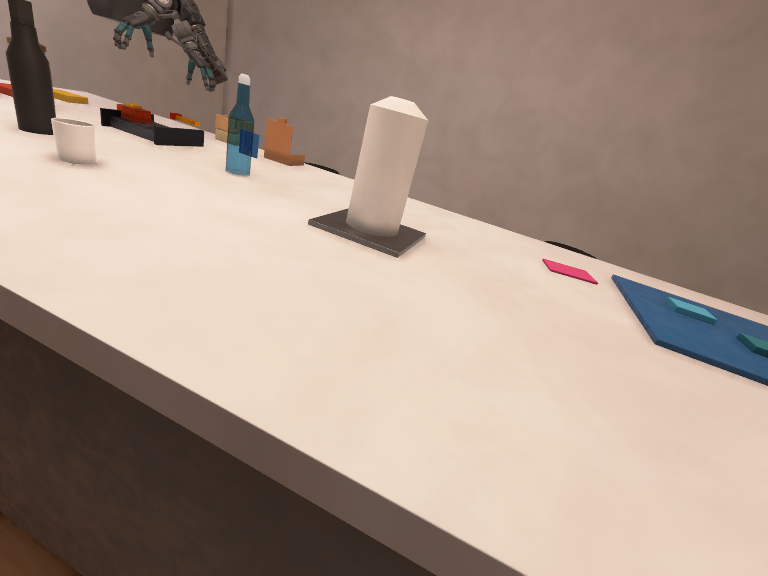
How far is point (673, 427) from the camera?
52.8 cm

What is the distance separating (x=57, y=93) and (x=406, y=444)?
2284mm

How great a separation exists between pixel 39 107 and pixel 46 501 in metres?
1.076

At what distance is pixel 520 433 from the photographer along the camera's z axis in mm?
437

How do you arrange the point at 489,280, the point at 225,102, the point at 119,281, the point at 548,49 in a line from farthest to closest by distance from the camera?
the point at 225,102, the point at 548,49, the point at 489,280, the point at 119,281

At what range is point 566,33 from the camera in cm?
312.0

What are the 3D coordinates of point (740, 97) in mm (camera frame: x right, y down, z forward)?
(2824, -1509, 2860)

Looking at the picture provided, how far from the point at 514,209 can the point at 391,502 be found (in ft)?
12.422

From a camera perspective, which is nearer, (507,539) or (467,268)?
(507,539)

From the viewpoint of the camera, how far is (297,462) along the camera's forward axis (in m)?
0.349

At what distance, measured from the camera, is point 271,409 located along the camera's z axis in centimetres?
37.7

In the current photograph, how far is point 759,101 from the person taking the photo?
9.280ft

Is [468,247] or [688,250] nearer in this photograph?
[468,247]

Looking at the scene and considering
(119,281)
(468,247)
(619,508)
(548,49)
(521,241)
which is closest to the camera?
(619,508)

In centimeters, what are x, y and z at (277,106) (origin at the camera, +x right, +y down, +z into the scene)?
(-126.8, -216.1, 429.7)

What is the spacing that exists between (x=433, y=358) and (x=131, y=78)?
4.394 metres

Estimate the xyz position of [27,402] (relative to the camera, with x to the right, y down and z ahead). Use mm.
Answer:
(-661, 212, 670)

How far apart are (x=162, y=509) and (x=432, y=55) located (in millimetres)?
4045

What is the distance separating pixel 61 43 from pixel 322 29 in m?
2.289

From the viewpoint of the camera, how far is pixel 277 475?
1.205 feet

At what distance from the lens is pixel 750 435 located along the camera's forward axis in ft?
1.838

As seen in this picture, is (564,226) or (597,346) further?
(564,226)

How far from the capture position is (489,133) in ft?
11.741
